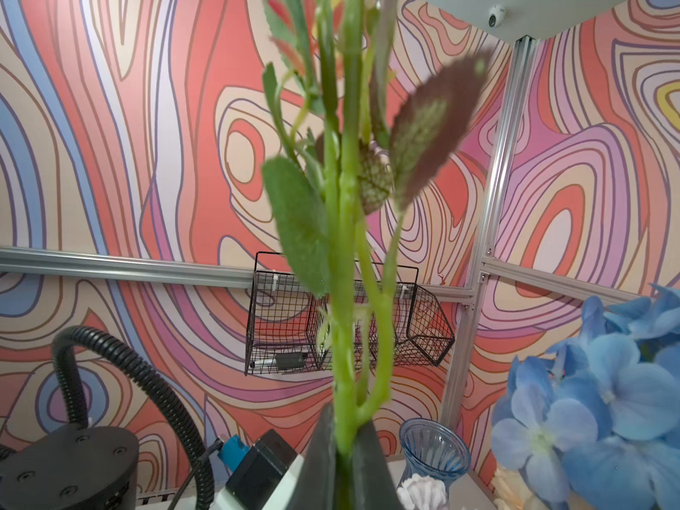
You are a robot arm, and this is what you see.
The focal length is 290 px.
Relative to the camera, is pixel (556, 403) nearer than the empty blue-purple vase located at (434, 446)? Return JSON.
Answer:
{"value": true}
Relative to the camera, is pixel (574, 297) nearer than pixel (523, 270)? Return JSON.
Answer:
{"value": true}
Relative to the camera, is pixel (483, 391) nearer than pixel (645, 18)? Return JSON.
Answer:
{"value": false}
